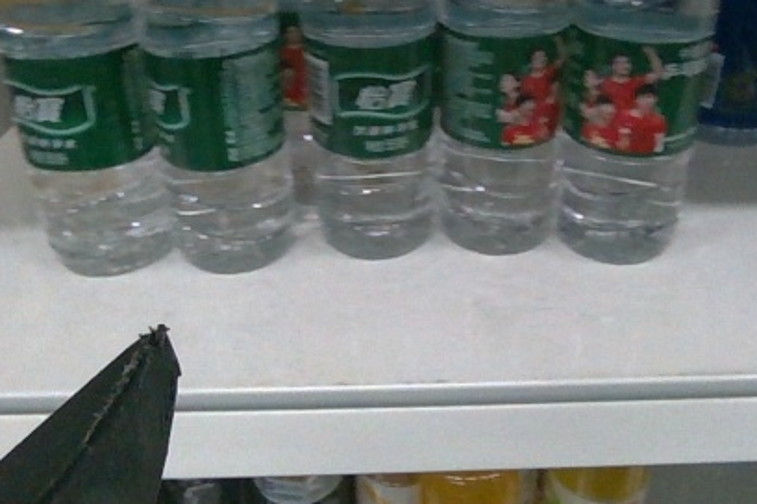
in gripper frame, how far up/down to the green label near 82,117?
68 mm down

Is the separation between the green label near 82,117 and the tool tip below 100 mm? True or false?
false

